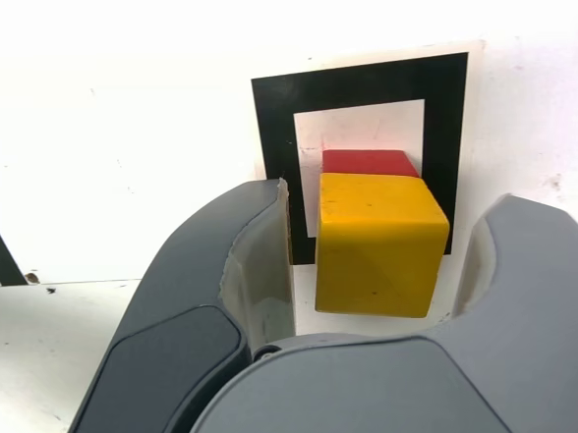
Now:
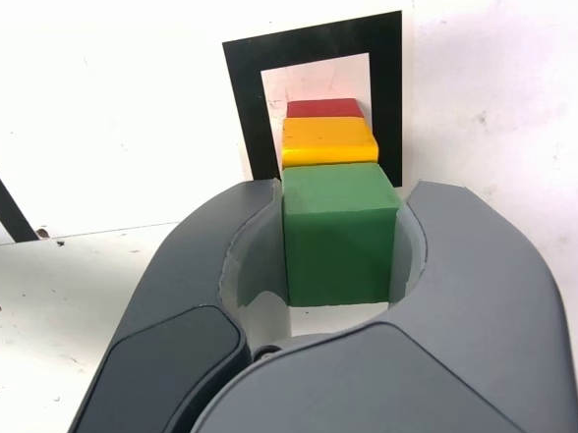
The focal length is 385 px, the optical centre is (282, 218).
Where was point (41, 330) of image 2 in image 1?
[24, 382]
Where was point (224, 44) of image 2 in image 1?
[253, 81]
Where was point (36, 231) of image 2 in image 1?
[25, 275]
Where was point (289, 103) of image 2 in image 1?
[325, 152]
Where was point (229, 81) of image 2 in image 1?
[256, 124]
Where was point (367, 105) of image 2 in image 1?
[417, 159]
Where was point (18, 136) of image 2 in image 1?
[12, 171]
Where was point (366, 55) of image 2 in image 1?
[420, 102]
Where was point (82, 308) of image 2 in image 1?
[70, 362]
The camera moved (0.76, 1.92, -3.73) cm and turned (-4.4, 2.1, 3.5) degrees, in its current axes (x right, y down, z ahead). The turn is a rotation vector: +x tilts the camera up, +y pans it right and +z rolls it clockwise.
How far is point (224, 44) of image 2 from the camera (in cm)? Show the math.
Match in image 1: (253, 81)
Lens distortion: small
With the camera's turn undone = (253, 81) rotated by (4.4, -2.1, -3.5) degrees = (228, 49)
Parallax in y = 49 - 44 = 5 px, too small to triangulate
Depth: about 21.1 cm
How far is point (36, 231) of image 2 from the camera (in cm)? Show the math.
Match in image 1: (25, 275)
Lens distortion: small
With the camera's turn undone = (25, 275) rotated by (4.4, -2.1, -3.5) degrees = (10, 262)
Parallax in y = 262 - 231 = 31 px
Pixels from centre = 262 - 218 = 44 px
Depth = (focal length * move down - pixels from centre * move ahead) / parallax = (385 * 1.92 - 44 * (-3.73)) / 31 = (739.2 - (-164.12)) / 31 = 903.32 / 31 = 29.1 cm
